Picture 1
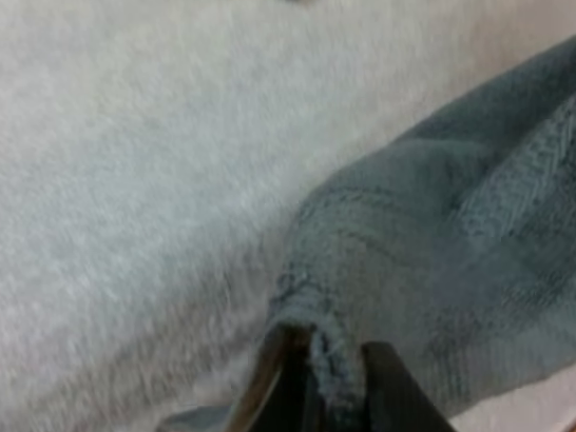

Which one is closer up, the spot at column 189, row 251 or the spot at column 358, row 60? The spot at column 189, row 251.
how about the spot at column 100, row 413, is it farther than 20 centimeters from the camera Yep.
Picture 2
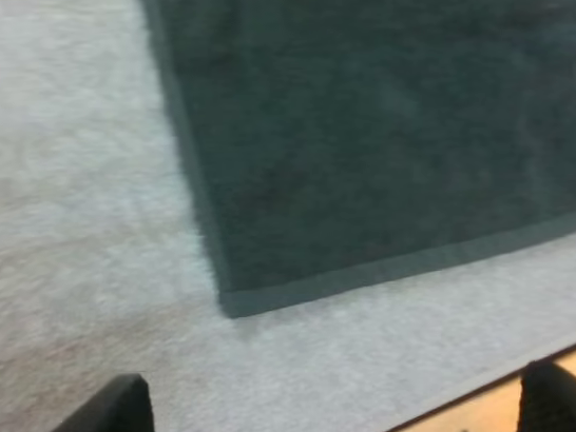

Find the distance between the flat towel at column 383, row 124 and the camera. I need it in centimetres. 37.5 centimeters.
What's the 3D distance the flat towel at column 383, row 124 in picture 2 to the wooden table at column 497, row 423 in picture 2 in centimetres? 18.9 centimeters.
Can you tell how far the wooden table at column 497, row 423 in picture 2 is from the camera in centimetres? 37.6 centimeters.
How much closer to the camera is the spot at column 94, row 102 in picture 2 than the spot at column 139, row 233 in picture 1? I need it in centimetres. 7.7 centimeters.
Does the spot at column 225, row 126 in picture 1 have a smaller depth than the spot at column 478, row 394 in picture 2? Nope.
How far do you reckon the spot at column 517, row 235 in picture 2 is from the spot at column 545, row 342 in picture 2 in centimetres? 6.9 centimeters.
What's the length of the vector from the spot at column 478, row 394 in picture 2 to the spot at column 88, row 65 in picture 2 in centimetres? 28.4 centimeters.
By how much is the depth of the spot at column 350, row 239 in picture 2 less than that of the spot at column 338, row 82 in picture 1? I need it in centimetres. 10.8 centimeters.
